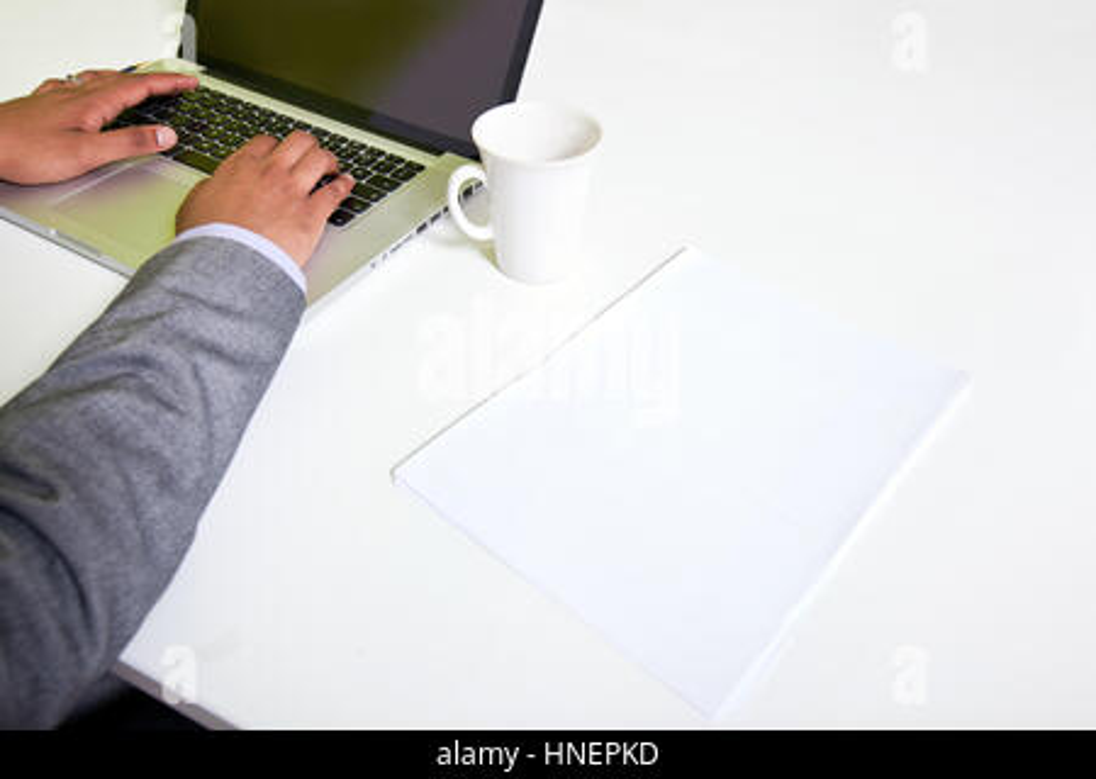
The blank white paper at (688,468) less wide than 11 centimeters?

No

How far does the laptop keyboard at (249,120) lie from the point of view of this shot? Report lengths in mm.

From the viewpoint of this photo, the laptop keyboard at (249,120) is 780 millimeters away.

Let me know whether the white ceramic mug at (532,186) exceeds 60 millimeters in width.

Yes

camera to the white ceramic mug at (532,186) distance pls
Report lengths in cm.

The depth of the white ceramic mug at (532,186) is 61.7 centimeters.

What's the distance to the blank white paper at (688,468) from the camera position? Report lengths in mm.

From the viewpoint of this photo, the blank white paper at (688,468) is 557 millimeters away.

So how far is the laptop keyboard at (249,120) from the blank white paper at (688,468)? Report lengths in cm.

The estimated distance from the blank white paper at (688,468) to the laptop keyboard at (249,120) is 43.4 centimeters.

